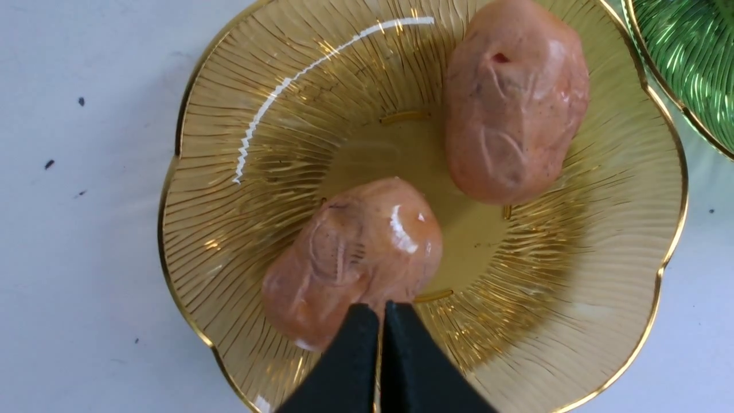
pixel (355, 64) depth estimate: 0.247 metres.
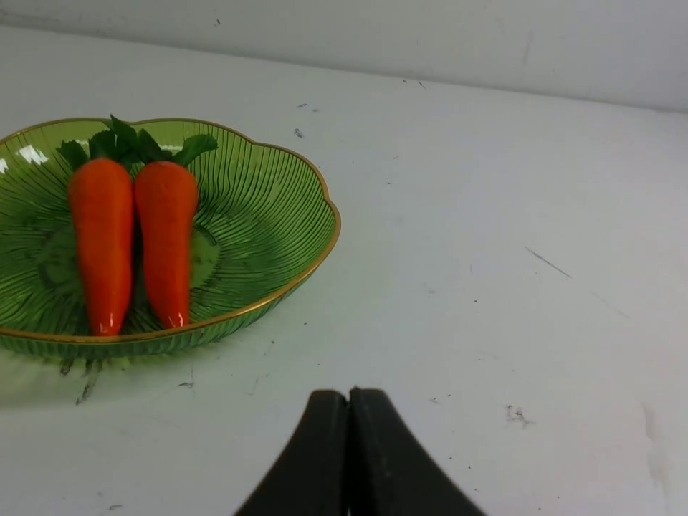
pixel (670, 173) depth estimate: 0.601 metres.
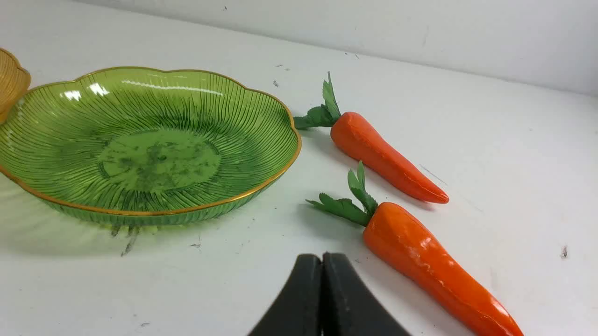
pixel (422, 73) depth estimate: 0.716 metres.
